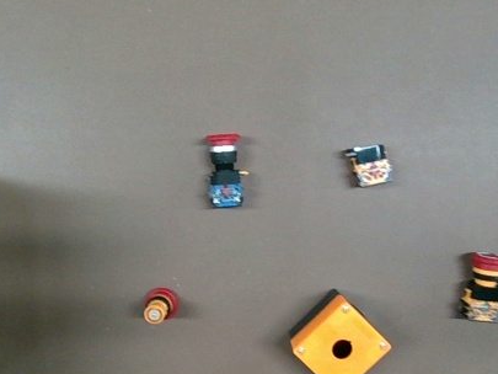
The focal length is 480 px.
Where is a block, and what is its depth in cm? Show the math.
Position in the image: (335, 341)
Endpoints: (308, 314), (365, 371)
Size in the image = √((365 - 308)² + (371 - 314)²) = 81 px
Real size ≈ 8.5 cm
Distance = focal length · real size / size in the image = 480 · 8.5 / 81 = 50.4 cm
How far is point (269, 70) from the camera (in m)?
0.51
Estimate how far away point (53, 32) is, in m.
0.51
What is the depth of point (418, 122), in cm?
51.5
